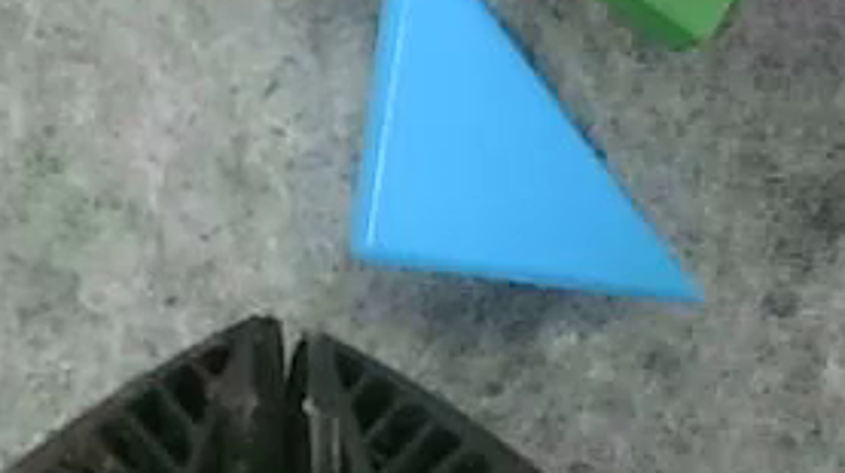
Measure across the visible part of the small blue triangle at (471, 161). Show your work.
Physical span ≈ 2.4 cm
Endpoints: (354, 249), (553, 101)
Span in the image = √((553 − 354)² + (249 − 101)²) = 248 px
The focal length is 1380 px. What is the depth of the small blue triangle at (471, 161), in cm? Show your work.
Distance = focal length × physical span ÷ span in the image = 1380 × 2.4 ÷ 248 = 13.4 cm
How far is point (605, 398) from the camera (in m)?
0.146
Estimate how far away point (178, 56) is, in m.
0.140
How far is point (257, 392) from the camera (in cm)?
11.5
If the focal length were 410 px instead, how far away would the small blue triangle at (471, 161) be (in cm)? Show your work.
Distance = focal length × physical span ÷ span in the image = 410 × 2.4 ÷ 248 = 4.0 cm
